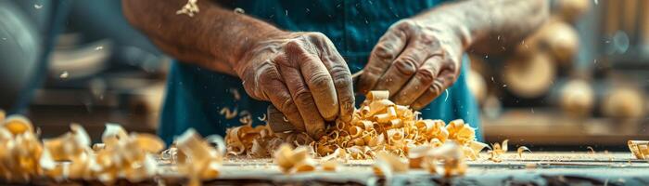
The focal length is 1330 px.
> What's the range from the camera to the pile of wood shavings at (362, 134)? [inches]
approx. 55.8 inches
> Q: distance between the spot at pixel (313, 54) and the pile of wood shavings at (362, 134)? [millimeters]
approx. 102 millimeters
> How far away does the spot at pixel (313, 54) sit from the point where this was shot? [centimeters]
approx. 143.7 centimeters
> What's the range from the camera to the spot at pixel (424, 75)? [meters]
approx. 1.579 meters
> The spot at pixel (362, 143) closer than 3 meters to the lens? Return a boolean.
true
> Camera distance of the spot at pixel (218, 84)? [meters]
approx. 1.812 meters
